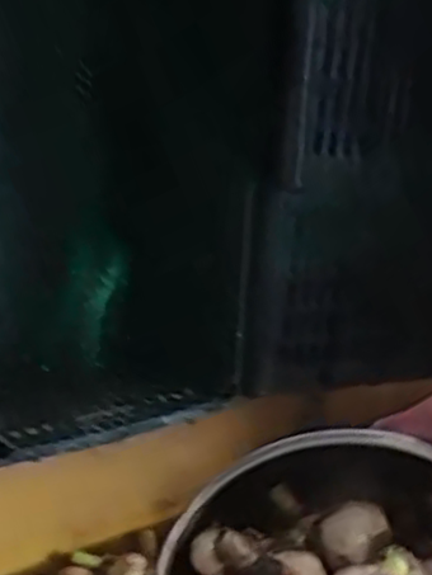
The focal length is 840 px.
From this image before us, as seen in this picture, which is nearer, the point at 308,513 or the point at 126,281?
the point at 308,513

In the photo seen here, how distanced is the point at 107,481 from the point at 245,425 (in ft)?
0.632

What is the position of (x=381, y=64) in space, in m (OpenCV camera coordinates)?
(0.159, -0.211, 0.850)

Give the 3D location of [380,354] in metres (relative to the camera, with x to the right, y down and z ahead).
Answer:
(0.193, 0.080, 0.984)

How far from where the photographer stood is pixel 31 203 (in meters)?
0.807

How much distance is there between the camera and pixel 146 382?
872 mm

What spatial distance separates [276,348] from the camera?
36.41 inches

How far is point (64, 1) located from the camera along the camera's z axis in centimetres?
66.7

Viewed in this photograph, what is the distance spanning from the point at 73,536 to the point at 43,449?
0.256m

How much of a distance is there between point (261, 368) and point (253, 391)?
29 mm

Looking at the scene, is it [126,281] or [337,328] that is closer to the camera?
[126,281]

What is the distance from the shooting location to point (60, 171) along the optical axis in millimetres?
793

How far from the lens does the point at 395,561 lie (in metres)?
0.489

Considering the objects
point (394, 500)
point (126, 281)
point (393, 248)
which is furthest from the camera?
point (393, 248)

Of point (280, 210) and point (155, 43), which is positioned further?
point (280, 210)

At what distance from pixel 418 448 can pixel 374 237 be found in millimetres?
438

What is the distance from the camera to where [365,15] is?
0.816 meters

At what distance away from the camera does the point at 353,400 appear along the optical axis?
1.100m

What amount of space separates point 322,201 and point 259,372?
194mm

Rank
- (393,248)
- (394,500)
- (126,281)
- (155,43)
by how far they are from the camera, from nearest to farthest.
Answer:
(394,500)
(155,43)
(126,281)
(393,248)

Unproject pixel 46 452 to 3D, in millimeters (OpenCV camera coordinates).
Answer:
(-163, 158, 790)

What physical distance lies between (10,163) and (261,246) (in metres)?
0.260

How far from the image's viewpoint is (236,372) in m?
0.909
